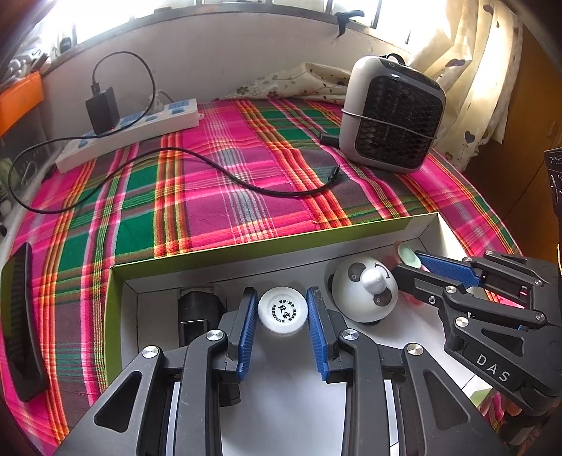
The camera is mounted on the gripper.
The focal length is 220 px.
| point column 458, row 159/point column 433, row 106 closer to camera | point column 433, row 106 |
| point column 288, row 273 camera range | 13.9 cm |
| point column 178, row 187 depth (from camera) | 18.1 cm |
